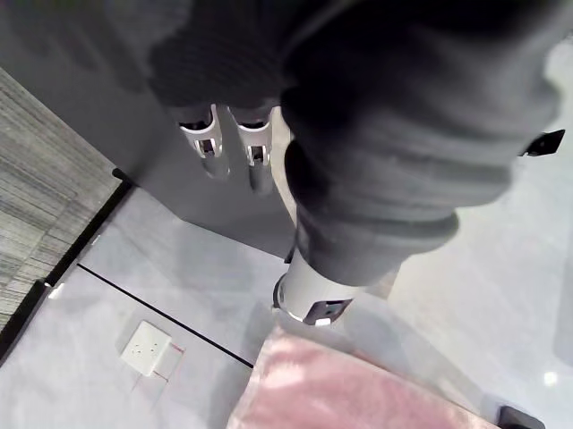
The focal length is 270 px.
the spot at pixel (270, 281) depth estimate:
58.6 cm.
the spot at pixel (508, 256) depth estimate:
48.4 cm.
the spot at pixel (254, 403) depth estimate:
43.1 cm.
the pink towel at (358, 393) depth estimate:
40.3 cm.
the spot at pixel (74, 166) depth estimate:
68.0 cm.
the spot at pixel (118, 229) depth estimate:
74.1 cm.
